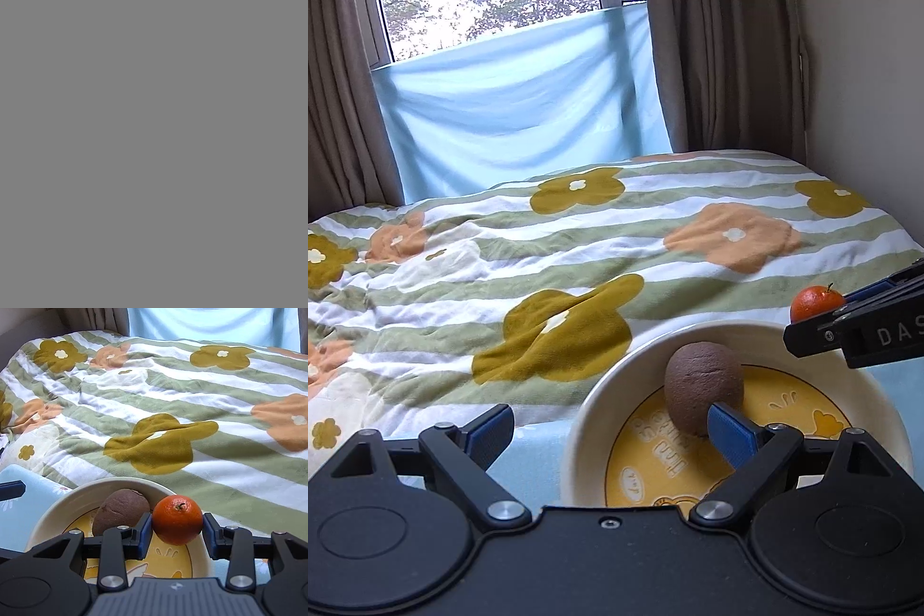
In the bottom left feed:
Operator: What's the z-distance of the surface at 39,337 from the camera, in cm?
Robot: Approximately 117.1 cm
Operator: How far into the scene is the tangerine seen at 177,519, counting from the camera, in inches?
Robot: Approximately 5.0 in
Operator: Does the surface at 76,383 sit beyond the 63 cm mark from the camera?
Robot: Yep
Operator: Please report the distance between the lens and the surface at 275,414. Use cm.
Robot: Approximately 55.0 cm
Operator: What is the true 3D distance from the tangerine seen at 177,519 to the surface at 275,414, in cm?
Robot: Approximately 56.4 cm
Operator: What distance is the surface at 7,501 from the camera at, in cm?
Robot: Approximately 30.7 cm
